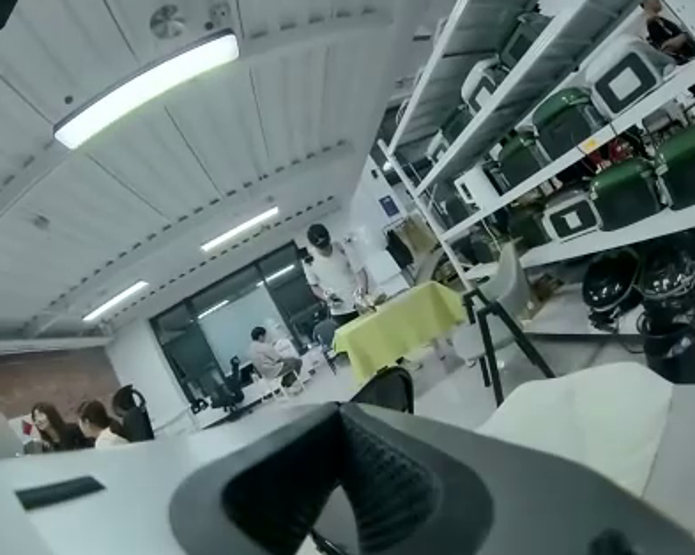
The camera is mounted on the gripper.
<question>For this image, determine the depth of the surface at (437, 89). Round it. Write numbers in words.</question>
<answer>Five feet.</answer>
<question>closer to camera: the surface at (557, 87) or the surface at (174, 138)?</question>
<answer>The surface at (557, 87).</answer>
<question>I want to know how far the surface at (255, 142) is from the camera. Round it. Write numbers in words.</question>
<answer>Nine feet.</answer>
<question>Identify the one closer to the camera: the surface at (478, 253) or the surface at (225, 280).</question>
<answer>The surface at (478, 253).</answer>
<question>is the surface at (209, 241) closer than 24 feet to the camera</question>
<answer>Yes.</answer>
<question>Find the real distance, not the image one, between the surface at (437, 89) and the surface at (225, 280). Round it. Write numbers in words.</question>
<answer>Fourteen feet.</answer>
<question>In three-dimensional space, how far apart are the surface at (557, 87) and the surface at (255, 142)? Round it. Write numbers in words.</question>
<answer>Nine feet.</answer>
